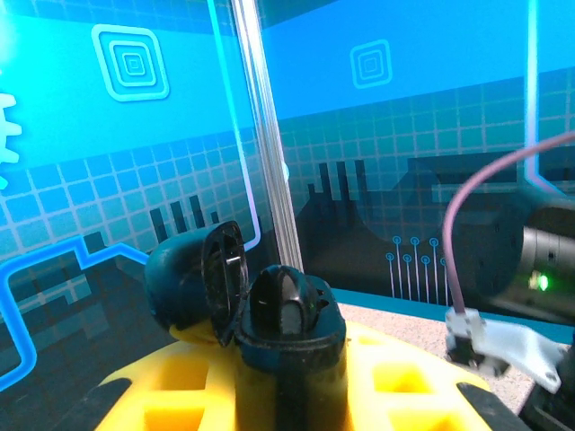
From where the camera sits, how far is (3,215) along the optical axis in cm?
43.8

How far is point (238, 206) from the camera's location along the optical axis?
2.495ft

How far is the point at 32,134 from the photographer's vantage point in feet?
1.518

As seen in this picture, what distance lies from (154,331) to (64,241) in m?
0.217

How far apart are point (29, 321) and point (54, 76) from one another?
0.336 m

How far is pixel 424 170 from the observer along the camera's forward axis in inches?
25.25

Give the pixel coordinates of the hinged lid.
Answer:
(218,280)

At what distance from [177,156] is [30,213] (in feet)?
0.821

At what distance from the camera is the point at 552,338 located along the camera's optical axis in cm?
55.2

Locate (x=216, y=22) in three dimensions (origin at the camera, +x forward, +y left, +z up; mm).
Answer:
(703, 145, 389)

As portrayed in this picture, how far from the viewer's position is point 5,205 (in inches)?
17.35

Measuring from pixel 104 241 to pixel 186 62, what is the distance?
358 mm

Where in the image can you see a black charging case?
(286, 314)

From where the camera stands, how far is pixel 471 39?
53.5 centimetres

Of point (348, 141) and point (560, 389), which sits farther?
point (348, 141)

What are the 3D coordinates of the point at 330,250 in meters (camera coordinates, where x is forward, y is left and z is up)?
(0.829, -0.101, -0.085)

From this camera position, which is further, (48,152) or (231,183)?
(231,183)

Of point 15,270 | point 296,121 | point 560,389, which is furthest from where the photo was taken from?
point 296,121

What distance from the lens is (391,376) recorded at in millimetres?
66
